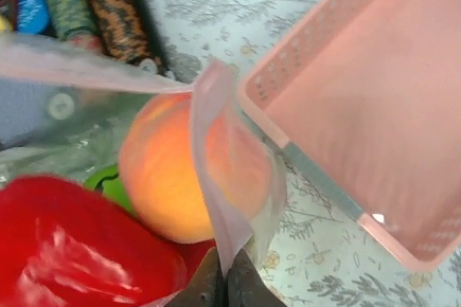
Prompt: If you ran np.flipud on the photo, which side would the pink slotted basket at <455, 101> appear on, left or right?
Response: Right.

Prompt: Which border of the frame, right or left, lies nearest the pink slotted basket at <455, 101>?
Response: Right.

